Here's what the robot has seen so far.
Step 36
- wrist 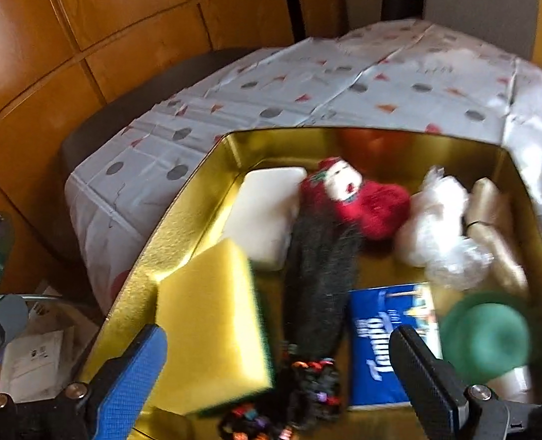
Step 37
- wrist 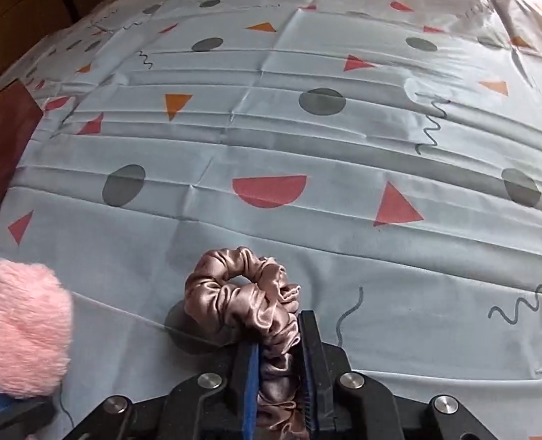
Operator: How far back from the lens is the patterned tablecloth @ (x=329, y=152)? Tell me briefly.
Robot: 17cm from the camera.
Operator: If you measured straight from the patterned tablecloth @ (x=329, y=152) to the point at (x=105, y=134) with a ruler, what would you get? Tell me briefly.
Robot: 17cm
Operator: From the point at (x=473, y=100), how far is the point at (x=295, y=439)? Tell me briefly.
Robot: roughly 24cm
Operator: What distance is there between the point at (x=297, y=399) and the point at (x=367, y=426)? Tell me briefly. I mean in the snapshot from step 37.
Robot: ~4cm
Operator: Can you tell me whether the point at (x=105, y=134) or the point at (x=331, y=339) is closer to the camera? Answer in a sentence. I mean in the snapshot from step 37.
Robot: That's the point at (x=331, y=339).
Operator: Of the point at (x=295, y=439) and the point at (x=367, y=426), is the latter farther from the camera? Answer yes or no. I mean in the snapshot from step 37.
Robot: no
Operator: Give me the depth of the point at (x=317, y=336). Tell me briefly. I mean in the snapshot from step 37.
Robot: Estimated at 10cm.
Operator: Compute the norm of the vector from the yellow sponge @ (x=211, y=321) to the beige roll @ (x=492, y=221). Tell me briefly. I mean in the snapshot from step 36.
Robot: Close to 21cm.
